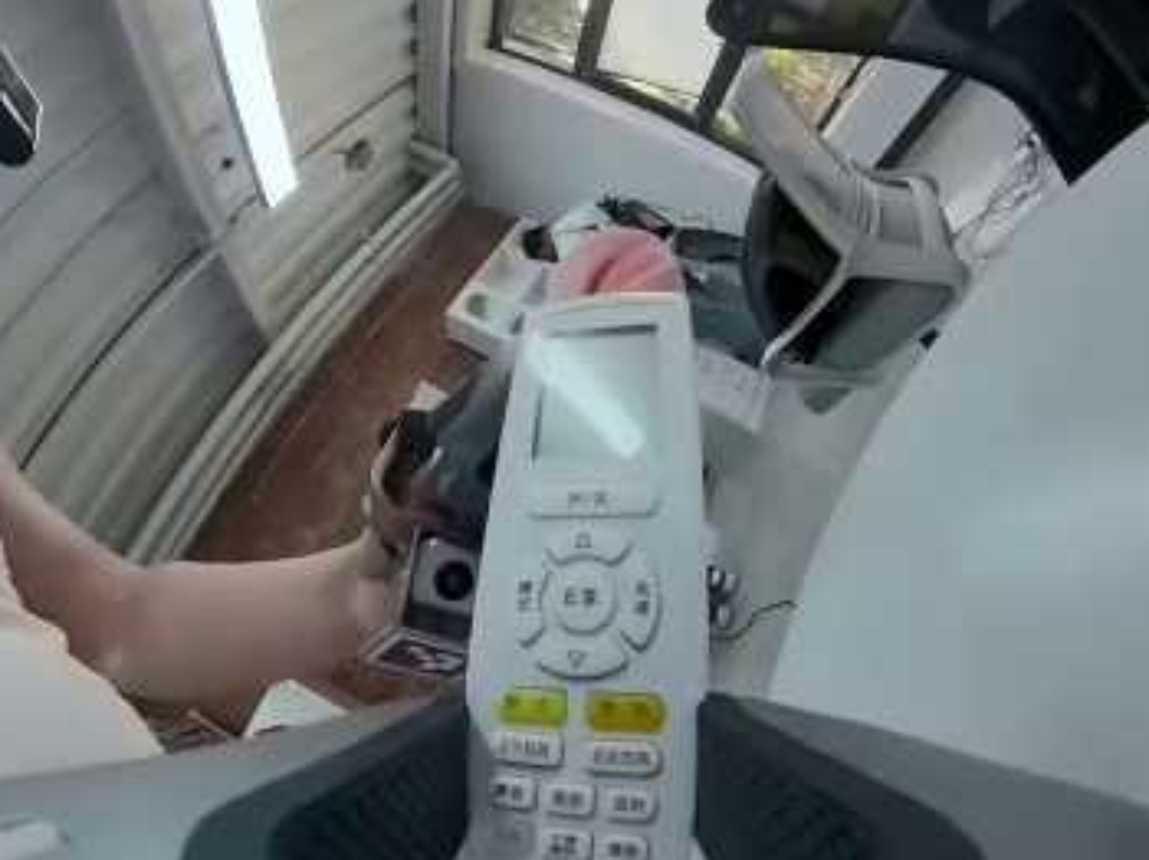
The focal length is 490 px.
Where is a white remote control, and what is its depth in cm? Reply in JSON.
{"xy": [589, 641], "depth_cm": 9.5}
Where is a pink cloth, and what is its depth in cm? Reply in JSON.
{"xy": [618, 260], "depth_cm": 16.7}
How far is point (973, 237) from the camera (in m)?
1.47
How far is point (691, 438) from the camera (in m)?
0.11
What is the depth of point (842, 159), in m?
0.94
